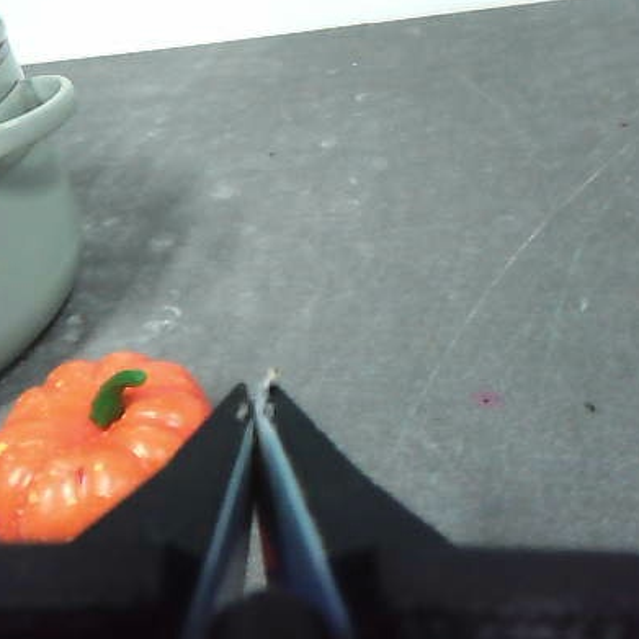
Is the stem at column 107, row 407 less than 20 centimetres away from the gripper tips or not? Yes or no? Yes
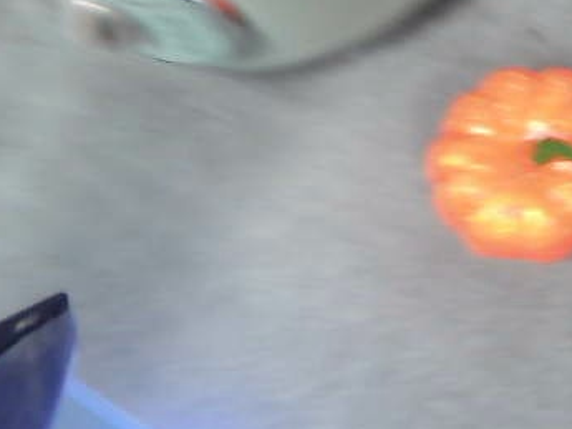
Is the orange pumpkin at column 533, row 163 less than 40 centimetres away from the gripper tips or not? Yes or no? Yes
